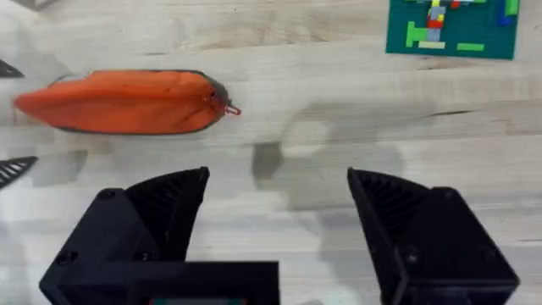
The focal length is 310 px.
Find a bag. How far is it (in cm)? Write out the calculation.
Location: (130, 102)
Endpoints: (127, 70), (127, 134)
Apparent size = 134 - 70 = 64 px
True size: about 8.0 cm
Distance from the camera = focal length * true size / apparent size = 310 * 8.0 / 64 = 38.8 cm
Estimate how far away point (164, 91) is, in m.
0.364
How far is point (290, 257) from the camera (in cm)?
42.7
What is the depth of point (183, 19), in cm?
42.3
